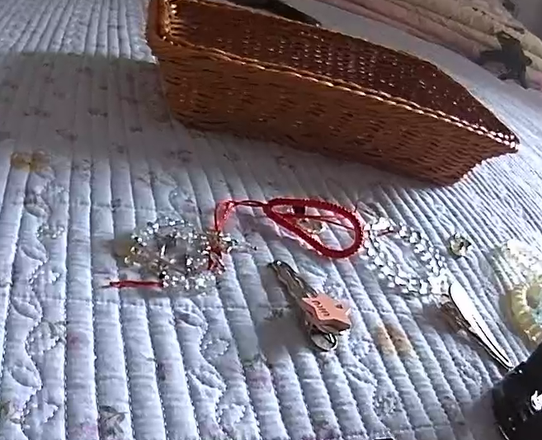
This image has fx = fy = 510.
How distant is the spot at pixel column 306, row 244 from the empty wicker basket at column 324, row 95 (inches)? 4.0 inches
Given 9 inches, is the empty wicker basket at column 324, row 95 nearer the camera than that? True or false? False
Which is further off, the spot at pixel column 150, row 144 or the pink clip at column 316, row 309? The spot at pixel column 150, row 144
Does the spot at pixel column 243, row 428 fall at a range of less than 10 inches from the camera? True or false? True
Determine the additional camera distance of the spot at pixel column 306, row 244 over the spot at pixel column 342, row 380. Report lengths in inches. 2.8 inches
Estimate the distance from the camera to the spot at pixel column 231, row 394. Report lengths in inches. 6.9 inches
Compute the depth of the spot at pixel column 118, row 254 in camera coordinates. Report lengths in inches. 8.5 inches
What is the distance between the camera and the spot at pixel column 71, row 250 (inches)? 8.2 inches
